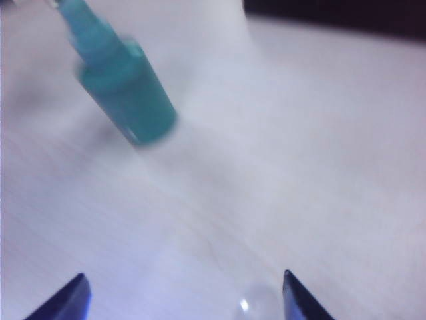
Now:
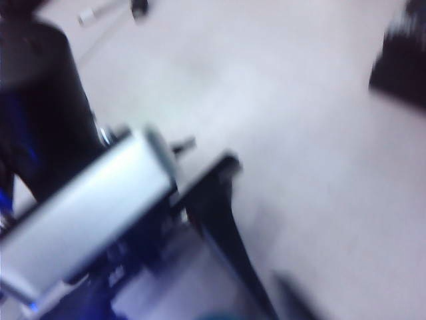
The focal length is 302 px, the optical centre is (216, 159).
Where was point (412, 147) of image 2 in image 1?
[274, 34]
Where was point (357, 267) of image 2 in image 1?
[242, 118]
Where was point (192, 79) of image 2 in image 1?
hidden
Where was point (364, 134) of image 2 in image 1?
[239, 33]
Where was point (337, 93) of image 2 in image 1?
[218, 11]
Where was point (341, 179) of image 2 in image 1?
[225, 65]
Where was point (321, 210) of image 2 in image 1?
[212, 89]
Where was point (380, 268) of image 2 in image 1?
[258, 114]
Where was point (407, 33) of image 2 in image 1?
out of view
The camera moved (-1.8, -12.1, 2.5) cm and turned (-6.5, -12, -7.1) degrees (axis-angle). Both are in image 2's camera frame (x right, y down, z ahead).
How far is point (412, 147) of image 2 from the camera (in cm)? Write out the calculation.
Match in image 1: (274, 34)
Lens distortion: small
With the camera's turn undone = (274, 34) rotated by (6.5, 12, 7.1) degrees = (369, -6)
Parallax in y = -6 - 147 = -153 px
Pixels from centre = -6 - 159 = -165 px
Depth = (focal length * move down - pixels from centre * move ahead) / parallax = (302 * (-12.1) - (-165) * 2.5) / (-153) = (-3654.2 - (-412.5)) / (-153) = -3241.7 / (-153) = 21.2 cm
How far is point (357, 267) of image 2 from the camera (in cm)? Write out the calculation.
Match in image 1: (242, 118)
Lens distortion: small
With the camera's turn undone = (242, 118) rotated by (6.5, 12, 7.1) degrees = (317, 88)
Parallax in y = 88 - 267 = -179 px
Pixels from centre = 88 - 159 = -71 px
Depth = (focal length * move down - pixels from centre * move ahead) / parallax = (302 * (-12.1) - (-71) * 2.5) / (-179) = (-3654.2 - (-177.5)) / (-179) = -3476.7 / (-179) = 19.4 cm
